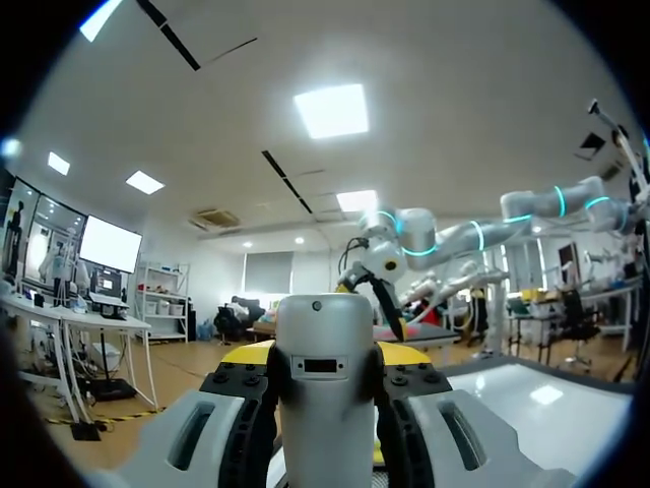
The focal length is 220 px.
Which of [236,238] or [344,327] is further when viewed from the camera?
[236,238]

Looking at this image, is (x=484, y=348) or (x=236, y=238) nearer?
(x=484, y=348)

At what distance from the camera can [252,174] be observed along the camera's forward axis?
262.4 cm

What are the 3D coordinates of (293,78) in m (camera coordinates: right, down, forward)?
(-0.304, -1.415, 1.321)

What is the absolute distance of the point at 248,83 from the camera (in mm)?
1305

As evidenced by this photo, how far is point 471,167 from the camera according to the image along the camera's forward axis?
90.30 inches

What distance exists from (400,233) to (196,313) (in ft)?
17.097

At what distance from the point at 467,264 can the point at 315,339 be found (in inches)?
65.42

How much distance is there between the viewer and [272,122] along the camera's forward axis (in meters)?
1.797

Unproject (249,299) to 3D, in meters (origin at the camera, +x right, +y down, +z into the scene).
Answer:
(-1.959, 1.158, 4.877)

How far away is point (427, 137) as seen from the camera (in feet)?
6.399

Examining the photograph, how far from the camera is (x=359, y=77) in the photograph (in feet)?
4.341

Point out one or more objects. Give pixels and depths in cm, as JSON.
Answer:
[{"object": "probe", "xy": [325, 406], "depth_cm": 7.8}]

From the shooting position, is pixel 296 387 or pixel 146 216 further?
pixel 146 216

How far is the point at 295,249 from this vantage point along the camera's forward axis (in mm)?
5245

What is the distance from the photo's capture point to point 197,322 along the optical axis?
419.7cm

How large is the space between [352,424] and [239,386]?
0.055 meters

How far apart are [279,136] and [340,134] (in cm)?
64.3
